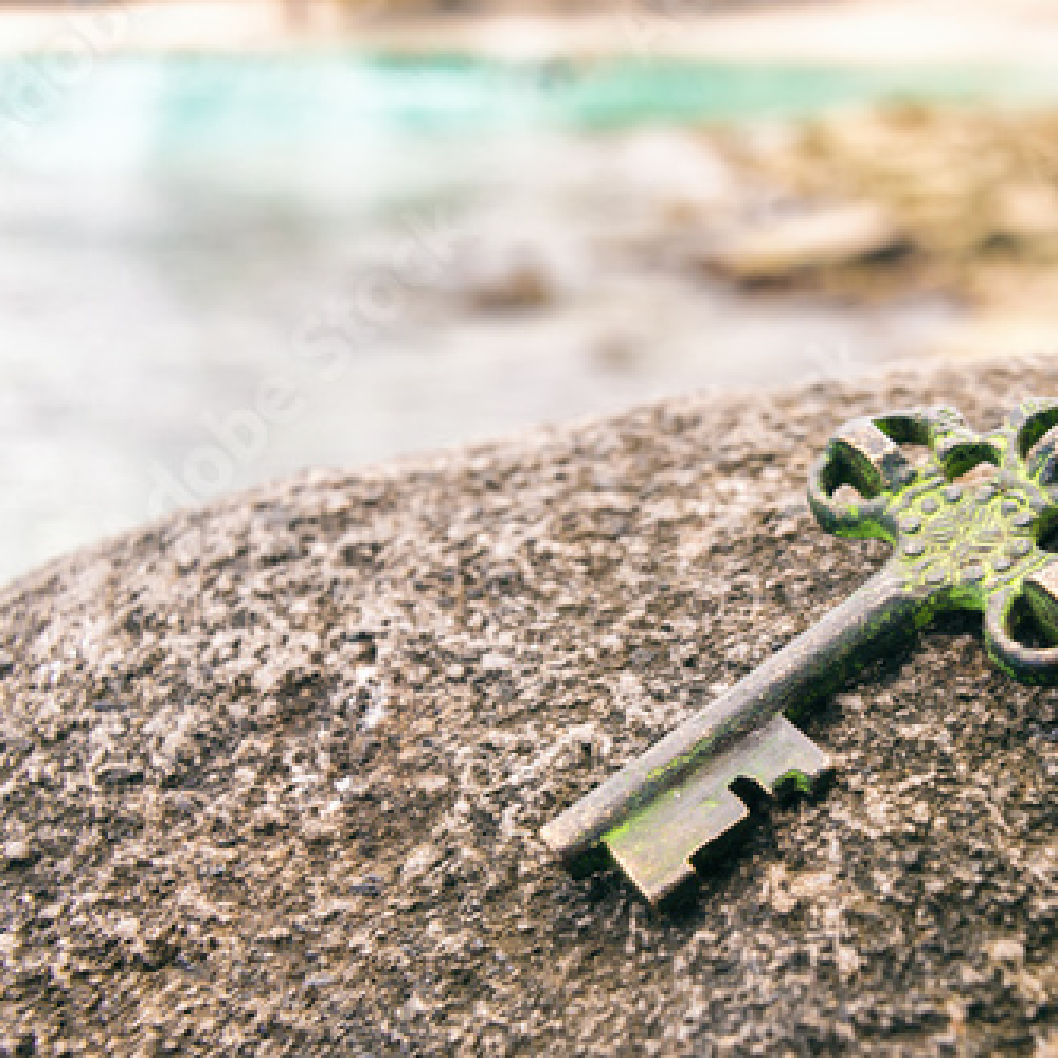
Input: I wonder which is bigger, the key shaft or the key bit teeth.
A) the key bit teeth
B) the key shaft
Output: B)
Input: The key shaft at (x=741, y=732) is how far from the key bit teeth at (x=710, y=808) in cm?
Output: 1.2 centimetres.
